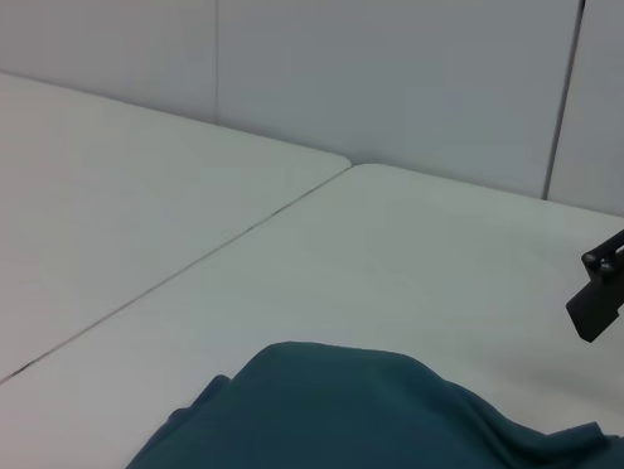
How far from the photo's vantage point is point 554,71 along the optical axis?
28.40 inches

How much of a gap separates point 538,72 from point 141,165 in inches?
15.37

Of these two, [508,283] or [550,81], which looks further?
[550,81]

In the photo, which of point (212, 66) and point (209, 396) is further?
point (212, 66)

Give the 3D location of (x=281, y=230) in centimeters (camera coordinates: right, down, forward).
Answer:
(-2.6, -0.4, 65.1)

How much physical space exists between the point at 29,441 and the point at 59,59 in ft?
2.347

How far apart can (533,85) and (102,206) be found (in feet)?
1.351

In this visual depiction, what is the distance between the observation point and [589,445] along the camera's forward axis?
39.9cm

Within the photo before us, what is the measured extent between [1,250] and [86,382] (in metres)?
0.190

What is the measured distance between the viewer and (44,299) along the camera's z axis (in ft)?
1.690

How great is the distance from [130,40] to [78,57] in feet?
0.295

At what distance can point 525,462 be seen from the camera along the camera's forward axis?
394mm

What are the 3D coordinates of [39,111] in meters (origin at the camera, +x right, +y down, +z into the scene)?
(-0.324, -0.146, 0.903)

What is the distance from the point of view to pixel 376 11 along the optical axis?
778 mm

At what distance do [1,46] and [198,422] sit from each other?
0.803 meters

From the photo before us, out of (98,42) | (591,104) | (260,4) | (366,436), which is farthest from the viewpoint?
(98,42)

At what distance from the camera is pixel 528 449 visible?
0.394 m

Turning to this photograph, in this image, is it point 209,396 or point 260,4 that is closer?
point 209,396

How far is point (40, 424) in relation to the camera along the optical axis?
1.314 ft

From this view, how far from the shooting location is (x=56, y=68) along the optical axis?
1.001m

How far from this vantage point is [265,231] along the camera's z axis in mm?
645

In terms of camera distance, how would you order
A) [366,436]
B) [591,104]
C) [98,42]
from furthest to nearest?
1. [98,42]
2. [591,104]
3. [366,436]

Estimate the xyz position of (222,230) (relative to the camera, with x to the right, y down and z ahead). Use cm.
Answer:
(-7.5, -0.4, 64.2)
